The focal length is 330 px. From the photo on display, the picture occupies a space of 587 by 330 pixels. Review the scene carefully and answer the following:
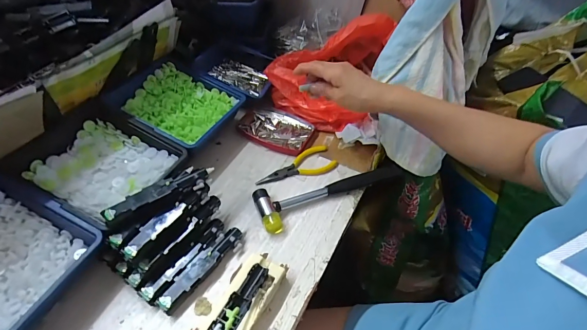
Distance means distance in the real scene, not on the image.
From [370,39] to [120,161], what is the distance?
1.554 ft

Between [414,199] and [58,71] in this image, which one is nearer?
[58,71]

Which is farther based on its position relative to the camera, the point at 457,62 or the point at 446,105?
the point at 457,62

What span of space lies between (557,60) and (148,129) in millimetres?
742

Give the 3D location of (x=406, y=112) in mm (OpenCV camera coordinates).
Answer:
(141, -66, 409)

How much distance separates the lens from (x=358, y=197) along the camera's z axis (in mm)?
479

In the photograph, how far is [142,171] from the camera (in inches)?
17.35

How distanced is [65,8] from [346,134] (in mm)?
433

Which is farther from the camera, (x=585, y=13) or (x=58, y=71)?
(x=585, y=13)

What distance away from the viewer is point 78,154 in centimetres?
43.4

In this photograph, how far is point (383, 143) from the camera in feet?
1.684

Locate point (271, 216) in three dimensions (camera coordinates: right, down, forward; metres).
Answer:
(-0.028, 0.066, 0.421)

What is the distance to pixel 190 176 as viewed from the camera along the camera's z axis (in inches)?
15.66

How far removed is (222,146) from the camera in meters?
0.531

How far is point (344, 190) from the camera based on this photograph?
478mm

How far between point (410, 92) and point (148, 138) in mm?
353

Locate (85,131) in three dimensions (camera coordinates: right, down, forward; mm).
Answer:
(-291, -46, 456)

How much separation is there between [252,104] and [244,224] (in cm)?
22.8

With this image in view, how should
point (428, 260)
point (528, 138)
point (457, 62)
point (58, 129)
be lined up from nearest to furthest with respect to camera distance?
point (528, 138) → point (58, 129) → point (457, 62) → point (428, 260)

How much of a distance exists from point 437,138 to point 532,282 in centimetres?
21.8

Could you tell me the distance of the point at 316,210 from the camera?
0.458 m

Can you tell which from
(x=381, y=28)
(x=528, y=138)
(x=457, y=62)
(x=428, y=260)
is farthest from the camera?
(x=428, y=260)

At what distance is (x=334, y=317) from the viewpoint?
472mm
